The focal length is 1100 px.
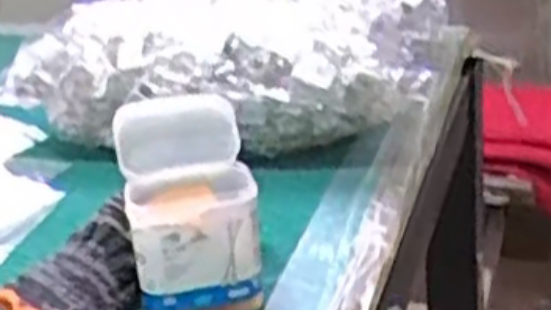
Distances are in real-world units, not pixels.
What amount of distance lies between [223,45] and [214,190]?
20.5 centimetres

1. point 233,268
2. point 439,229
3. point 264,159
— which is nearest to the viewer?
point 233,268

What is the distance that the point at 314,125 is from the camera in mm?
744

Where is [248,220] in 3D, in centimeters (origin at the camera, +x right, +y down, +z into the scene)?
(-1.3, 3.3, 55.1)

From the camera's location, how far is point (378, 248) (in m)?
0.632

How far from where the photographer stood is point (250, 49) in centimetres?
74.1

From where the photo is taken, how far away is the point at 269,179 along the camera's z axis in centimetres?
70.7

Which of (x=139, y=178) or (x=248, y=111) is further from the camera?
(x=248, y=111)

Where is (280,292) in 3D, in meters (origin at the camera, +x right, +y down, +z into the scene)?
(0.003, 0.074, 0.593)

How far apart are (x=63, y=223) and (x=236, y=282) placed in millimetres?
181

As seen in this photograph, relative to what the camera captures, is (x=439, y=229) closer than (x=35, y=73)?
No

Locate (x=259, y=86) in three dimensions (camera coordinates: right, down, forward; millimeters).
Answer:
(-10, -45, 727)

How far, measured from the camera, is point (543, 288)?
6.146 ft

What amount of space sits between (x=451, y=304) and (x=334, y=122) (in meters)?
0.441

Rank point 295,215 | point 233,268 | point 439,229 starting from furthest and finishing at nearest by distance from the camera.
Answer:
1. point 439,229
2. point 295,215
3. point 233,268

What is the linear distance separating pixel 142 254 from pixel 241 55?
0.734 ft

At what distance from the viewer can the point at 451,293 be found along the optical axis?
1.114 meters

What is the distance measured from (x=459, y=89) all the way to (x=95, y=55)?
347 millimetres

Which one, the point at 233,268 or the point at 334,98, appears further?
the point at 334,98

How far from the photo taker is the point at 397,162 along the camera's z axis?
2.441 ft

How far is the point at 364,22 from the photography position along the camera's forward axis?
77.7 centimetres

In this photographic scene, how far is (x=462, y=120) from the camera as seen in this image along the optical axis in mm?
1006

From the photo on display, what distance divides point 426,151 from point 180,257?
0.279m
